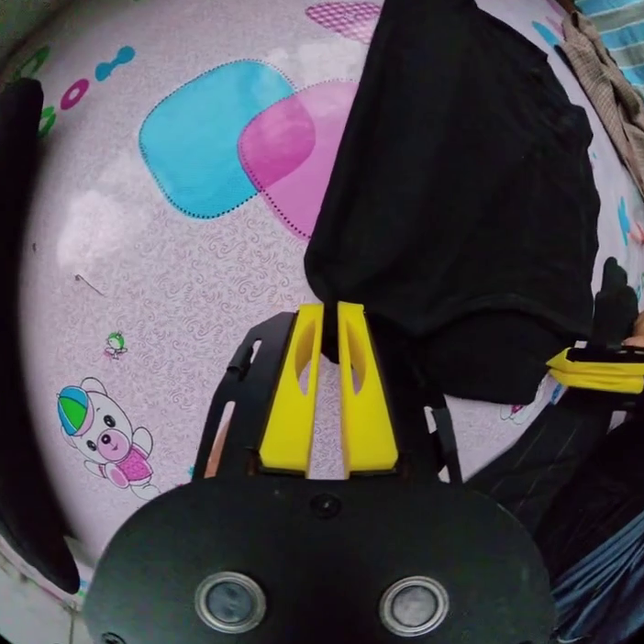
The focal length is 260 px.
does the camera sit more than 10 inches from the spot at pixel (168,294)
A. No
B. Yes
A.
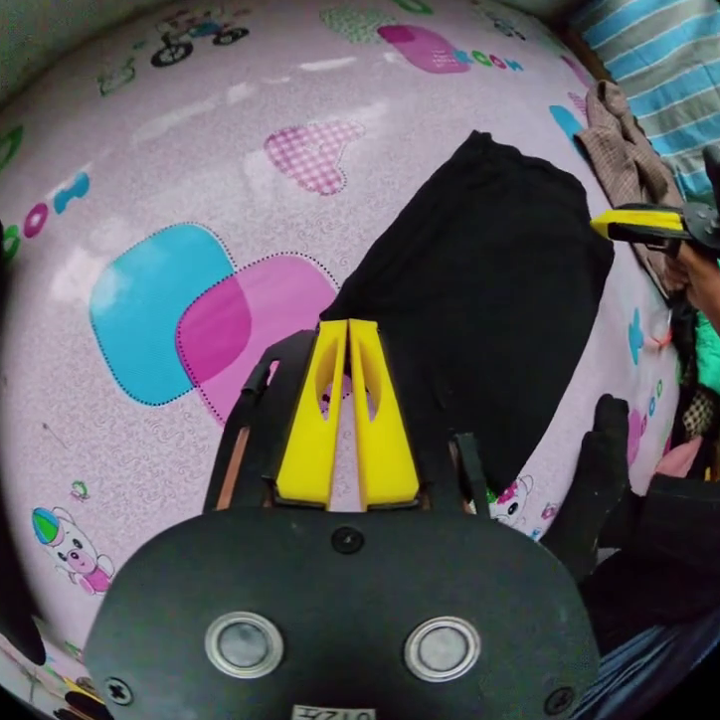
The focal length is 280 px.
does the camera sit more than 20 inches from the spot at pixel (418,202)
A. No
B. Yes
A.
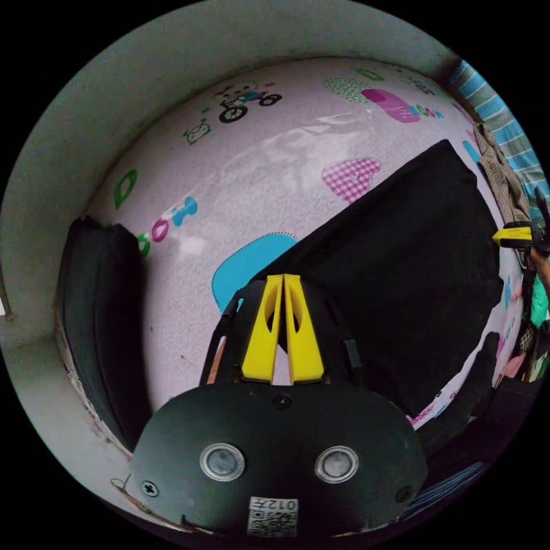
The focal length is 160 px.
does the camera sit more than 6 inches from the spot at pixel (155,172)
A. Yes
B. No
A.
